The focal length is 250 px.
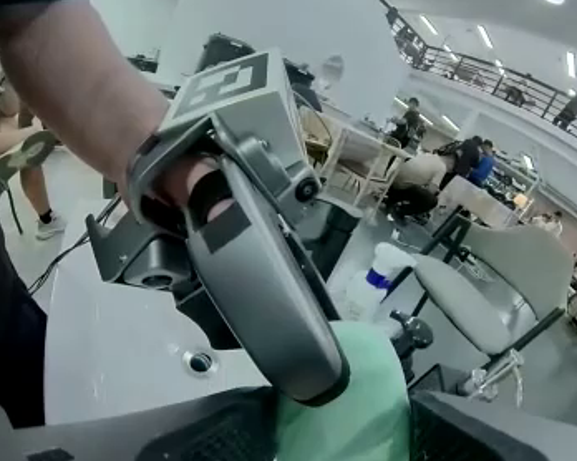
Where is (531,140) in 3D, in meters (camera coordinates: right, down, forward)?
(4.898, -2.150, 3.723)

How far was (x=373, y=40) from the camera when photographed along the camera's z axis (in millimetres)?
3859

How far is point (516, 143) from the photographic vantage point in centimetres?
413.8

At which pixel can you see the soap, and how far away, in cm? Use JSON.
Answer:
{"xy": [345, 441], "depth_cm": 6.7}

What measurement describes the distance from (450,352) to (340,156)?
1.533 m

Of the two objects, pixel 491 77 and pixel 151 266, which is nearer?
pixel 151 266

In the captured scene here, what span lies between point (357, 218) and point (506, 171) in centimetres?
599.1

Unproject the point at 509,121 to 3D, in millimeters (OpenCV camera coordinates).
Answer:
(4520, -2551, 3982)

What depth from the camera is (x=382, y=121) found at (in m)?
5.254

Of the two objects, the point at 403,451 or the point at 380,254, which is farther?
the point at 380,254

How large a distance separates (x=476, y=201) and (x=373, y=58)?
141.18 inches

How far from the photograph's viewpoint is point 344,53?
3751 mm

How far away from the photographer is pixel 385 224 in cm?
226.7

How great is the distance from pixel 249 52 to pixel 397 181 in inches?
85.55

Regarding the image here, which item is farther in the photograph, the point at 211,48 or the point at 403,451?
the point at 211,48

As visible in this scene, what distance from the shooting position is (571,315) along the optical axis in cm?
203.7

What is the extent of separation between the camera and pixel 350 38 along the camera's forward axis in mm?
3624

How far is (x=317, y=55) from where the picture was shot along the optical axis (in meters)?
3.542
